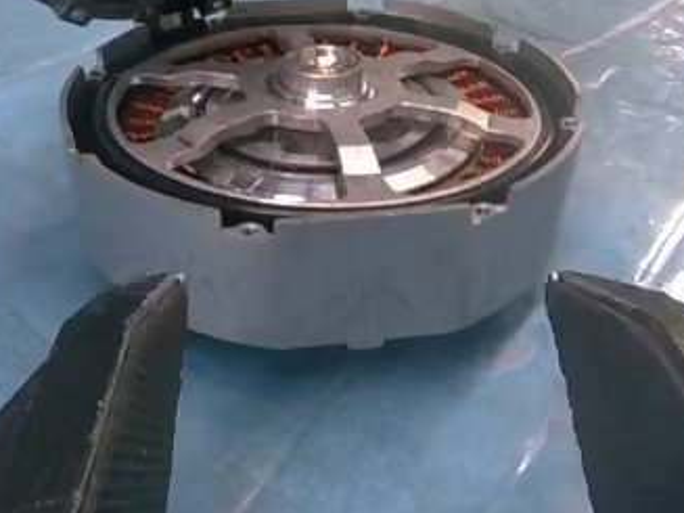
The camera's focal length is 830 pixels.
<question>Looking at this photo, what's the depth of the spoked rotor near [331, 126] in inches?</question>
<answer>5.6</answer>
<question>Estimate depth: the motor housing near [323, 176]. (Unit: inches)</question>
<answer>5.4</answer>
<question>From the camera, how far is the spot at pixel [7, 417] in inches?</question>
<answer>2.8</answer>
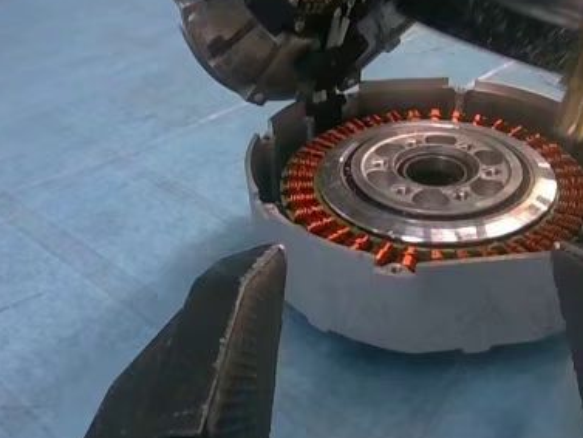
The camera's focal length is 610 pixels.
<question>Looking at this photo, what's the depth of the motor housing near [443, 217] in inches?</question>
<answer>5.4</answer>
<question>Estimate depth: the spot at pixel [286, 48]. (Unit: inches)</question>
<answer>6.3</answer>
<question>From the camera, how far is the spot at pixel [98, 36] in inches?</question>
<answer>13.5</answer>
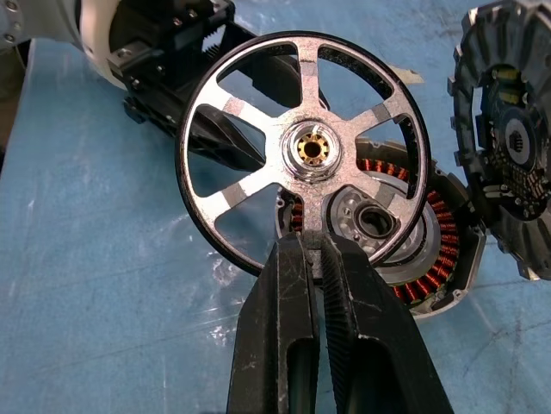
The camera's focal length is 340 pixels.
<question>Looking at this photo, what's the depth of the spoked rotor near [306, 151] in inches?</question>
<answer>3.9</answer>
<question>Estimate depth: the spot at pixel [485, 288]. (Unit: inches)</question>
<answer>6.6</answer>
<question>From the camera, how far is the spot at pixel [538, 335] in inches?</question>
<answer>6.2</answer>
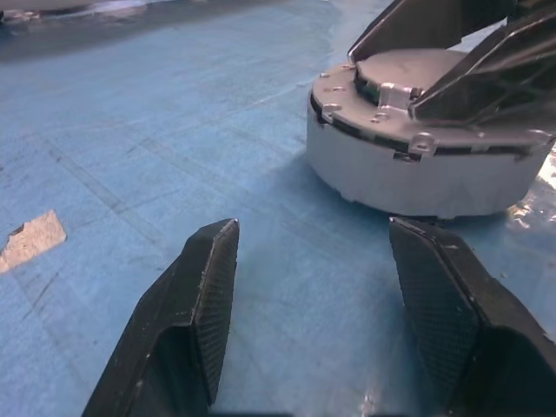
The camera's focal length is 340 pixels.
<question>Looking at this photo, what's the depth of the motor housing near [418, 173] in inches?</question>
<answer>4.2</answer>
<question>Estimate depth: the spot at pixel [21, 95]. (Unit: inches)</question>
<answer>10.5</answer>
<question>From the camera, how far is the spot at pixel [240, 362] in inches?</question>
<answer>3.6</answer>
